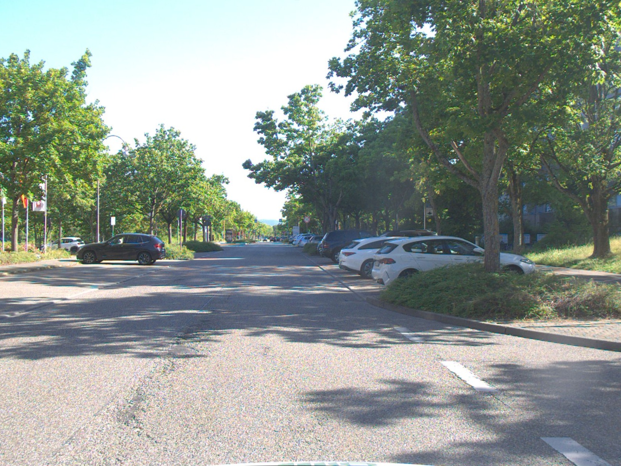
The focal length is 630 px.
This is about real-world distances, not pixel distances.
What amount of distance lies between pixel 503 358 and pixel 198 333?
4.60 meters

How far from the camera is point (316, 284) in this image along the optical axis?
68.5 ft

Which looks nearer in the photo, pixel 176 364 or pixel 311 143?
pixel 176 364

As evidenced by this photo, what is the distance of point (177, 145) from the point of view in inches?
2367

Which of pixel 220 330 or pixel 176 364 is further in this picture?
pixel 220 330

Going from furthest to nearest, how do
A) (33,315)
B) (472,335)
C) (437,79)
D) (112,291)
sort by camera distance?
(112,291)
(437,79)
(33,315)
(472,335)

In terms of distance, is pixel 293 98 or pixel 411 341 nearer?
pixel 411 341

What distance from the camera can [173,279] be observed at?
22956 millimetres

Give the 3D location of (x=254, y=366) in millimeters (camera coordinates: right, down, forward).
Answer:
(-668, 1506, 7438)

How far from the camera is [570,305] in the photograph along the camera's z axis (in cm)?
1160

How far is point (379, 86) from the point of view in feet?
49.0

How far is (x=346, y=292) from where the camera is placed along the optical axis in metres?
17.9

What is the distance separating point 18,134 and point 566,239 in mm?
32626

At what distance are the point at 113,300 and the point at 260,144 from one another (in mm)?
33942

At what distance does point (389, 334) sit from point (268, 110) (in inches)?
1592

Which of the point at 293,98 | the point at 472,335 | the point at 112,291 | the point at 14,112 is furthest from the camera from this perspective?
the point at 293,98

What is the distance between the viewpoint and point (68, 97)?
27.1 metres

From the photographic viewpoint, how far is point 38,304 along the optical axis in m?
14.2

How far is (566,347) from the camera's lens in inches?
363

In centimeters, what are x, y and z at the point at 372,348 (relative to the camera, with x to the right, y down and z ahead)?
(86, 155, 886)

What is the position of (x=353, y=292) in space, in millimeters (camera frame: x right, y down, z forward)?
(1211, 1618, 17809)

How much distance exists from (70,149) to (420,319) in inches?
853

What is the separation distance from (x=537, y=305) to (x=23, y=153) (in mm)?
22789
